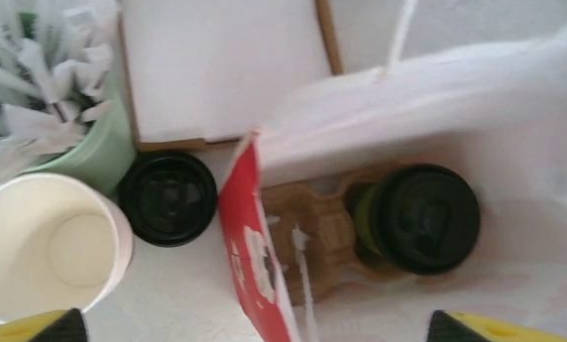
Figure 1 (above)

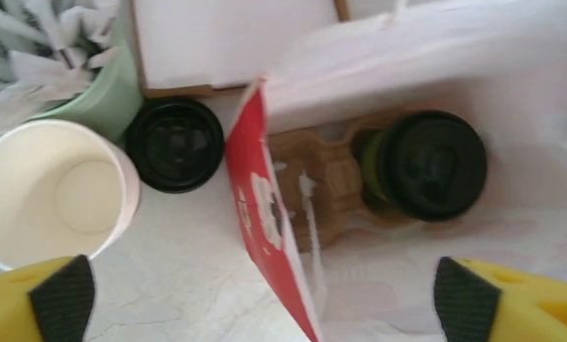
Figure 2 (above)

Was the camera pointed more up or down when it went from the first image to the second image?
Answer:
down
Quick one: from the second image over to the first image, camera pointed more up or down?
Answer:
up
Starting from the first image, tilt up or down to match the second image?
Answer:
down
